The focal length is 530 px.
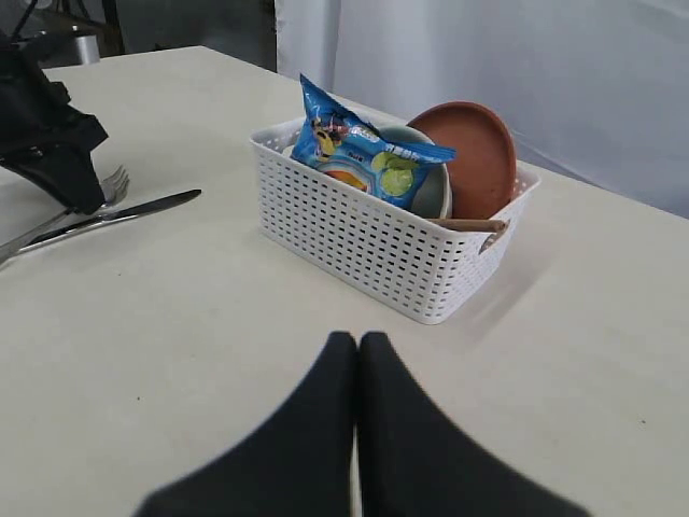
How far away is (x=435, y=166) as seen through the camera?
1.272 feet

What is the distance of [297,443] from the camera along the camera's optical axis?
0.072 metres

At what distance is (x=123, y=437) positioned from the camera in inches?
12.02

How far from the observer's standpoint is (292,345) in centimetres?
38.0

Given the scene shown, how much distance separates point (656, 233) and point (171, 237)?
1.632ft

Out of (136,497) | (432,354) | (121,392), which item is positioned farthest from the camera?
(432,354)

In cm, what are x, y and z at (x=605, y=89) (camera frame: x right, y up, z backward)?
(40.8, 23.0, -83.2)

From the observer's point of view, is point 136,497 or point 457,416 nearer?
point 136,497

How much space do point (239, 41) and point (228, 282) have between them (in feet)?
6.178

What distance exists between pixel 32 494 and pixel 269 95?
2.168 feet

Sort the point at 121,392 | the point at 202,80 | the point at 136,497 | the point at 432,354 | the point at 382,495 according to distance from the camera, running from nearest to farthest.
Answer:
the point at 382,495
the point at 136,497
the point at 121,392
the point at 432,354
the point at 202,80

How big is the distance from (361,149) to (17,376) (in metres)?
0.271

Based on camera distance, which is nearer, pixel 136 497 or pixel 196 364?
pixel 136 497

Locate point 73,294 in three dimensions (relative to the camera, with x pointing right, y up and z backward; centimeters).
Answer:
(-20.2, -4.3, -40.2)

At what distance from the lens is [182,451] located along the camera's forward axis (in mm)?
302

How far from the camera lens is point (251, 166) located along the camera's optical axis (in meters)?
0.614

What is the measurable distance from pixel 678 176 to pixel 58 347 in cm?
85.1

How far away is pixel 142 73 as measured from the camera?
2.806ft

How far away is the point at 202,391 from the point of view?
338 millimetres

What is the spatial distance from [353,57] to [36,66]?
31.01 inches

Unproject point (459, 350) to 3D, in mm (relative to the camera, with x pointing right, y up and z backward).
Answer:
(85, -83, -391)

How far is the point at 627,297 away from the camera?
0.469 meters

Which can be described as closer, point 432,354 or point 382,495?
point 382,495
